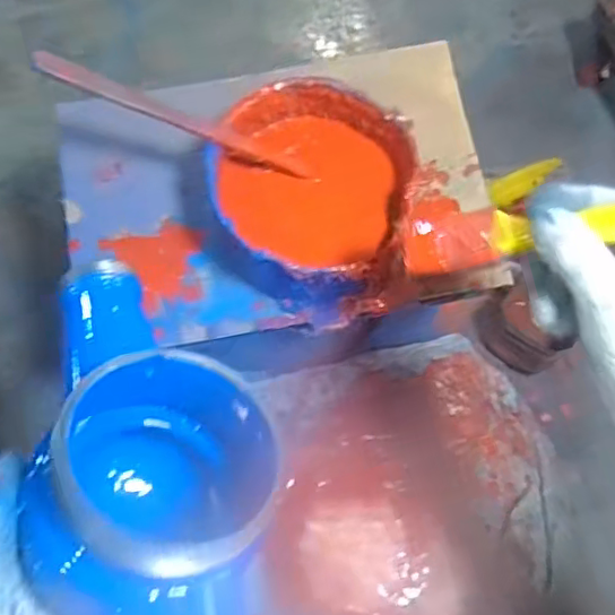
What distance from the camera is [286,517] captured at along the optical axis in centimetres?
71.1

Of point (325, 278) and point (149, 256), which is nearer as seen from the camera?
point (325, 278)

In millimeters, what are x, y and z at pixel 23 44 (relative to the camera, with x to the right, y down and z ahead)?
(-443, -410, 1013)

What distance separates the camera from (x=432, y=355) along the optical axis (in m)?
0.778

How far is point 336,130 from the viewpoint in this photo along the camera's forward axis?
56.3 centimetres

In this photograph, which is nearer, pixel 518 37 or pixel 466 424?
pixel 466 424

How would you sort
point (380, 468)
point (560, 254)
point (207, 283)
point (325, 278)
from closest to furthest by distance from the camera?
point (560, 254) → point (325, 278) → point (207, 283) → point (380, 468)

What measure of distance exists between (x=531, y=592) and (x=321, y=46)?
2.651ft

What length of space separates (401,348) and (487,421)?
0.422 feet

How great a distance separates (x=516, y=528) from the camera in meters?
0.667

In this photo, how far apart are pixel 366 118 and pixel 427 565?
18.01 inches

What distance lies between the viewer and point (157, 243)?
22.78 inches

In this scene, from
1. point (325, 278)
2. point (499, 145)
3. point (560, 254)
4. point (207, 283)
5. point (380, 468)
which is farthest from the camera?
point (499, 145)

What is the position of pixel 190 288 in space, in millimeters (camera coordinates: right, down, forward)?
(-102, -16, 566)

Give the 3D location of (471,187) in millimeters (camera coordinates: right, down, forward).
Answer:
(151, -110, 595)

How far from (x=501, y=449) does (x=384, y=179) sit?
355 mm

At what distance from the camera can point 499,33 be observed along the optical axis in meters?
1.018

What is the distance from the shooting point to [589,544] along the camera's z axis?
691mm

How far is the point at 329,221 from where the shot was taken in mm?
531

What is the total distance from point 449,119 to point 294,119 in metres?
0.152

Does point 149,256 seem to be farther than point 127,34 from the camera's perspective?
No

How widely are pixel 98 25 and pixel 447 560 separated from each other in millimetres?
901

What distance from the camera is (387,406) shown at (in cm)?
76.5
